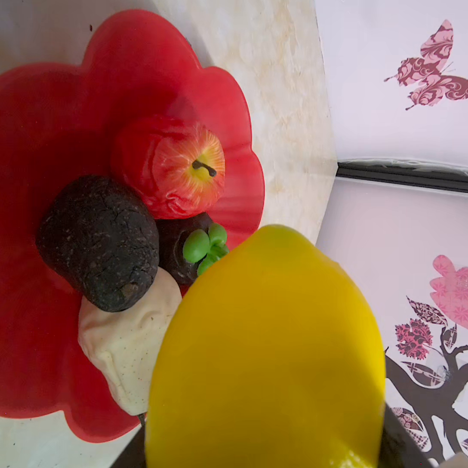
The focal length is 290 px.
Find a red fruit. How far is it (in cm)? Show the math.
Position in the image: (167, 153)
Opposite edges: (112, 168), (224, 165)
Apparent size = √((224 - 112)² + (168 - 165)²) = 112 px
Physical size ≈ 7.1 cm
Distance = focal length · physical size / apparent size = 290 · 7.1 / 112 = 18.4 cm
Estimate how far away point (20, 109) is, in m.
0.117
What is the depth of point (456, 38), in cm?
49.4
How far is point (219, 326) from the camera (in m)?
0.069
